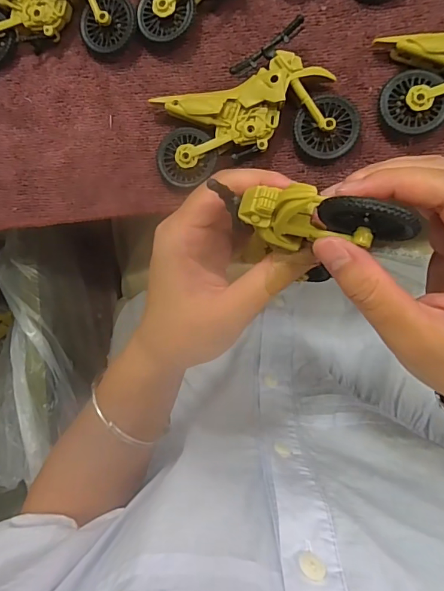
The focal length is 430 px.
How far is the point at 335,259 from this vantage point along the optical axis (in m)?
0.177

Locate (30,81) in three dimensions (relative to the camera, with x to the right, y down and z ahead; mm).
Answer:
(-128, -143, 259)

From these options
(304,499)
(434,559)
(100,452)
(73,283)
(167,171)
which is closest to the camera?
(434,559)

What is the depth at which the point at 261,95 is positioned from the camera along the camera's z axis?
238 mm

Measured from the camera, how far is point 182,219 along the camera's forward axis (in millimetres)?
205

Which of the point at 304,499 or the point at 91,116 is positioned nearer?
the point at 304,499

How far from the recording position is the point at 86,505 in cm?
27.8

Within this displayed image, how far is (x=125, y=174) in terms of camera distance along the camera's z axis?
266 mm

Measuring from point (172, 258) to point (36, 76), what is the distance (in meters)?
0.167

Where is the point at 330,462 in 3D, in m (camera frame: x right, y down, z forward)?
(0.062, 0.097, 0.277)

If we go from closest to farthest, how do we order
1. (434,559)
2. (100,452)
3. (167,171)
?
(434,559) → (167,171) → (100,452)

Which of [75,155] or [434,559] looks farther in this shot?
[75,155]

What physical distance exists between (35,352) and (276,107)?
30.7 centimetres

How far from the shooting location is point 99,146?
10.41 inches

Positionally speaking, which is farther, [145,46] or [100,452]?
[100,452]

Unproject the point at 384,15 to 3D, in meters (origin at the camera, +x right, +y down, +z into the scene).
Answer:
(0.095, -0.166, 0.246)

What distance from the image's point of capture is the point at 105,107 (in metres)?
0.261

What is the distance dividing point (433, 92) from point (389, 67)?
32 millimetres

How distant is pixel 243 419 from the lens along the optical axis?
31.8 centimetres

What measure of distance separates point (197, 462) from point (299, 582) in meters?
0.079

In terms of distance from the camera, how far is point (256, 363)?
0.356 metres

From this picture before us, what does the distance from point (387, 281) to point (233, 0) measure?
19.9cm

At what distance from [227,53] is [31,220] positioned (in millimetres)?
168
